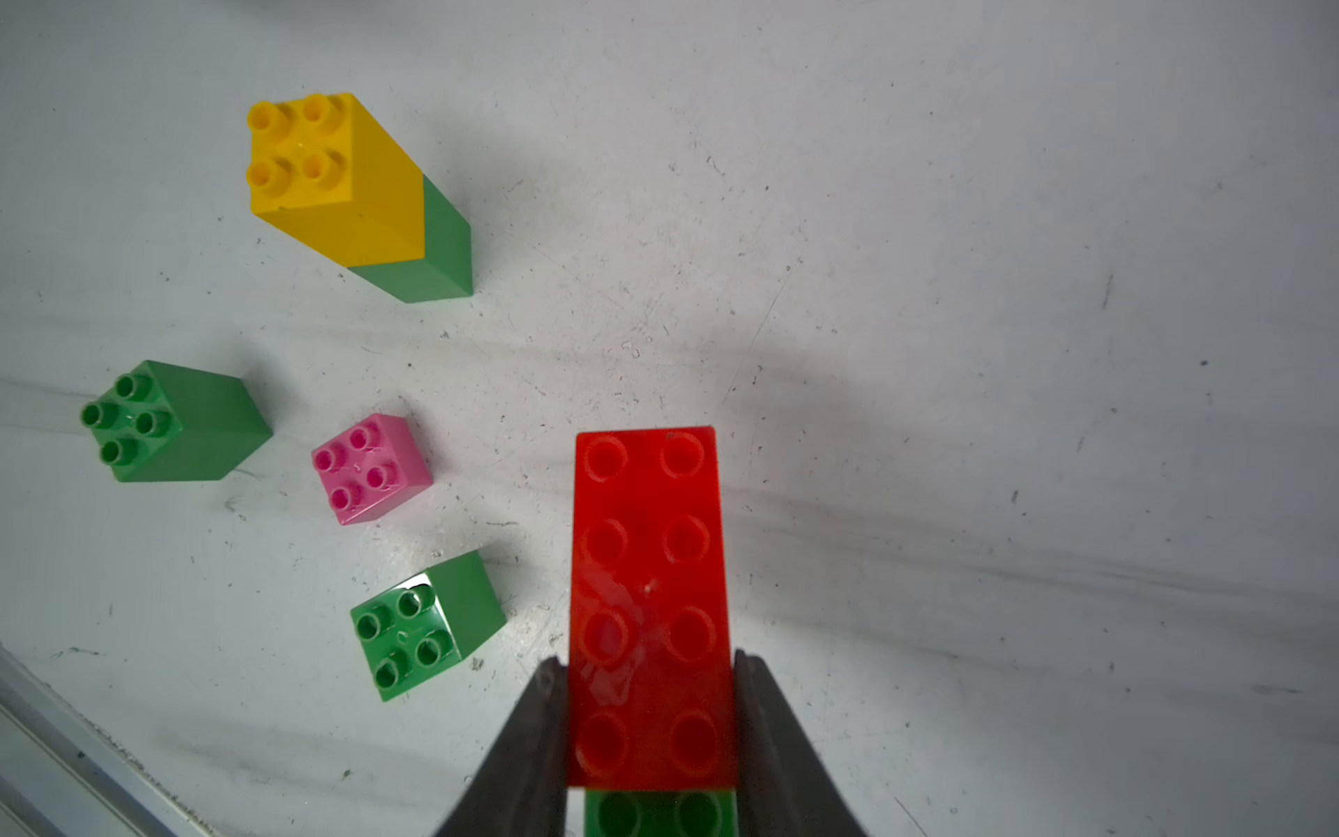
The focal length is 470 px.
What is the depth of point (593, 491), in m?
0.100
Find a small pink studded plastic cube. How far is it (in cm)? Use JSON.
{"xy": [369, 466], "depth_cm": 18.1}
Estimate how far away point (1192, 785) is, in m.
0.171
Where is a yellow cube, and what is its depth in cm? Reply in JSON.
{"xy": [337, 184], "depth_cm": 13.6}
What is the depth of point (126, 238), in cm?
22.7
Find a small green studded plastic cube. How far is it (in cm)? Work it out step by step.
Position in the image: (434, 617)
Endpoints: (406, 579), (451, 666)
Apparent span = sqrt((451 - 406)^2 + (666 - 579)^2) = 98 px
True span ≈ 3.1 cm
Depth = focal length * true span / apparent span = 470 * 3.1 / 98 = 14.9 cm
